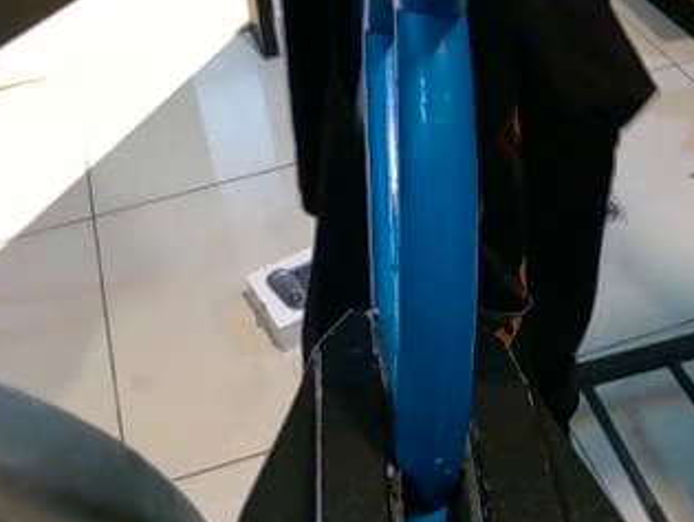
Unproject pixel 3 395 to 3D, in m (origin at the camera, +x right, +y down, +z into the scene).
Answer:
(-0.186, 0.072, 0.481)

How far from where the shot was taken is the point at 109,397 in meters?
1.277

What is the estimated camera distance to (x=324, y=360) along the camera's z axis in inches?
3.35

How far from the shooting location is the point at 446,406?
0.241 ft

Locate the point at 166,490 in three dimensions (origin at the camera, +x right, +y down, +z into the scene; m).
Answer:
(-0.114, 0.143, 0.568)

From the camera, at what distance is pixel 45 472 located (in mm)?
474

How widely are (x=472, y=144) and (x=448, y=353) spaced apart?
1.7 cm

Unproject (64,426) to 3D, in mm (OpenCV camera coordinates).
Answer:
(-159, 92, 504)

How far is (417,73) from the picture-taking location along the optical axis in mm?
70

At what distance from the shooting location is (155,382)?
128.9cm

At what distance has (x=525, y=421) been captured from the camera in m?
0.081

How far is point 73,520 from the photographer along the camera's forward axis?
1.599ft

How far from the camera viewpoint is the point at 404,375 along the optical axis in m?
0.073
